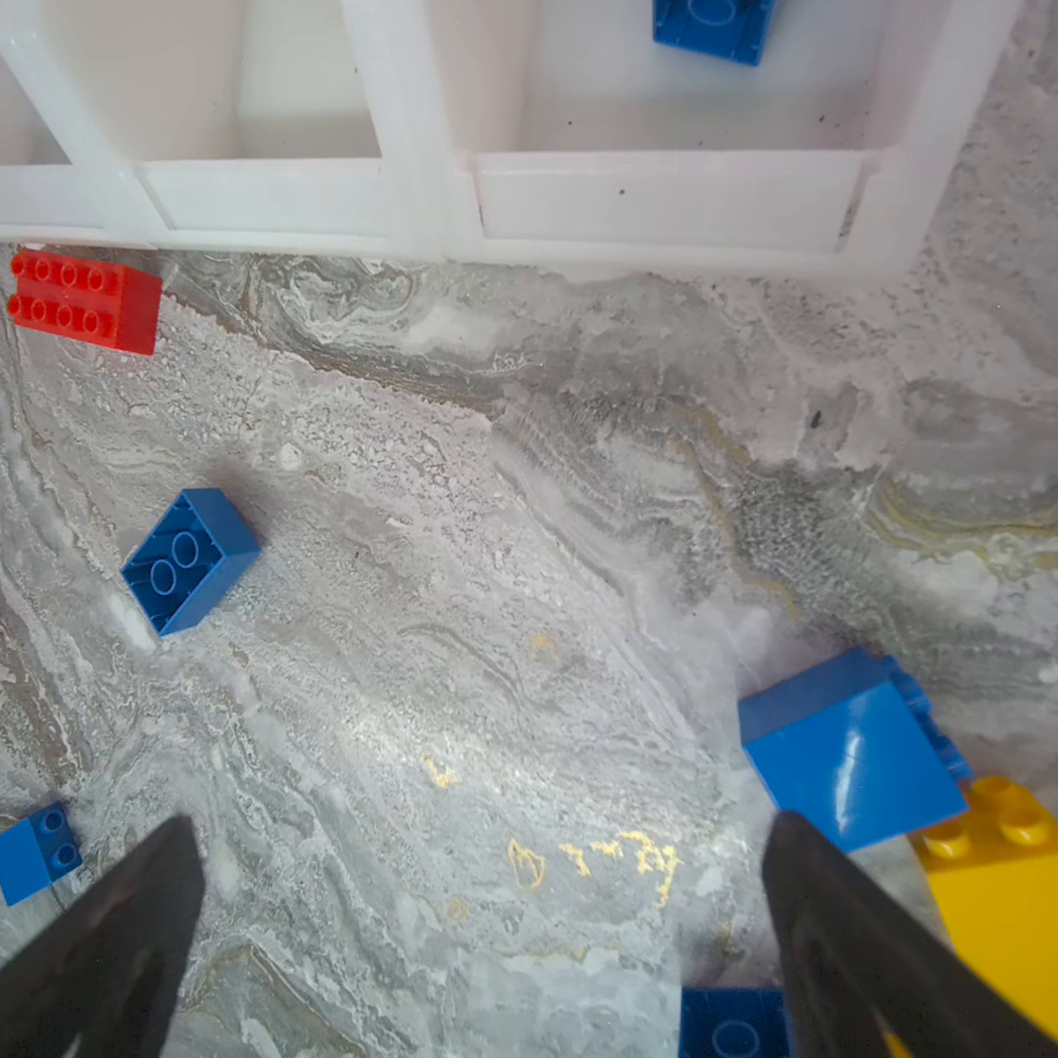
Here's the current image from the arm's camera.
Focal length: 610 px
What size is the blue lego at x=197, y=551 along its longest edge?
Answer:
5.4 cm.
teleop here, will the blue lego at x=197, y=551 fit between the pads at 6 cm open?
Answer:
Yep.
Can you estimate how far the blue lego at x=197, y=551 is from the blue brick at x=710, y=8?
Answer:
23.9 cm.
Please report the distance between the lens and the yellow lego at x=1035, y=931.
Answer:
13.7 cm.
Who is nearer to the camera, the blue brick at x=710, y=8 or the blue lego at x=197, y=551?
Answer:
The blue brick.
